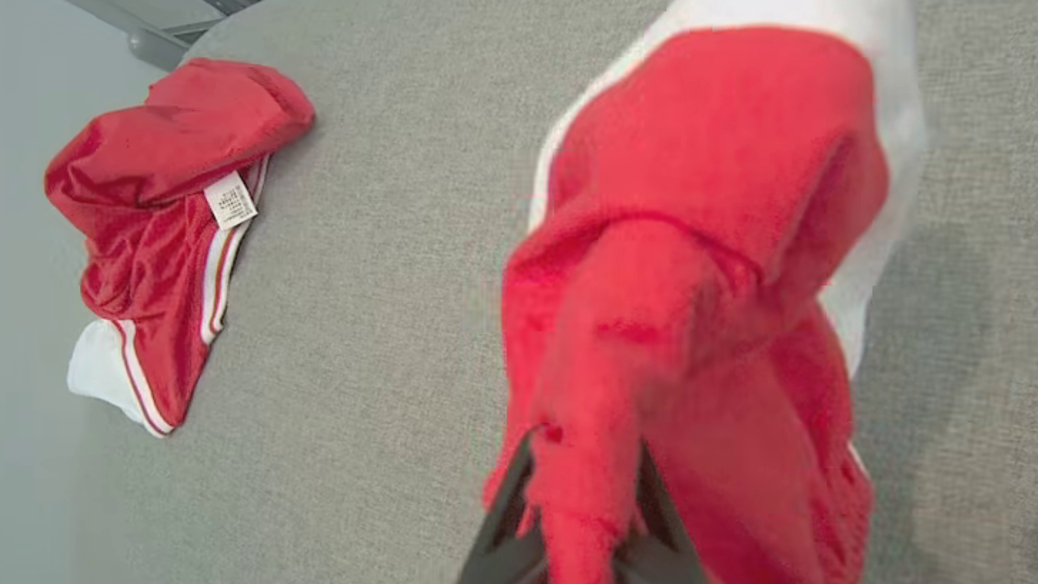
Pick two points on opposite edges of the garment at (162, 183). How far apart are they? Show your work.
True size: about 26.7 cm
Opposite edges: (73, 391), (216, 60)
Size in the image = sqrt((216 - 73)^2 + (391 - 60)^2) = 361 px
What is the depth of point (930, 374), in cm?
23.0
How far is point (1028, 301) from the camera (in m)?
0.219
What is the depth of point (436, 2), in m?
0.411
